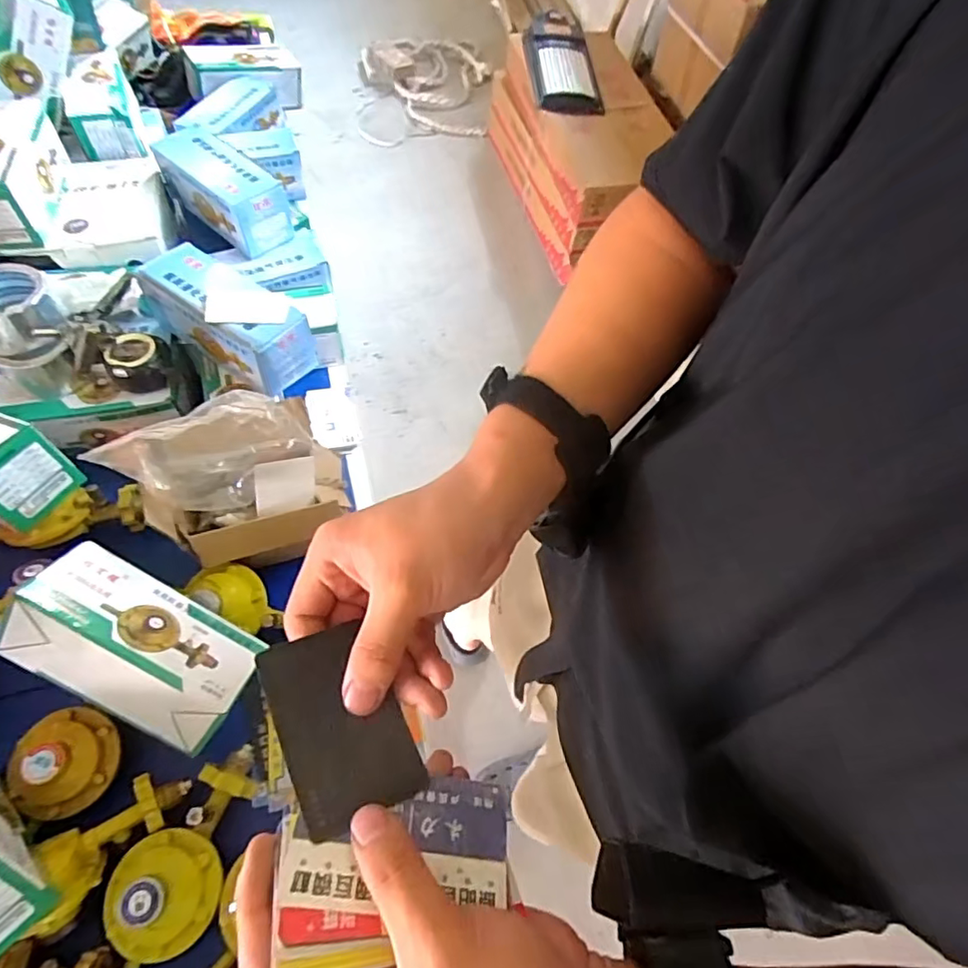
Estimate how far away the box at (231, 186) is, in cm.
75.9
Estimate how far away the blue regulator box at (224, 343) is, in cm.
64.1
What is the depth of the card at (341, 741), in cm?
26.2
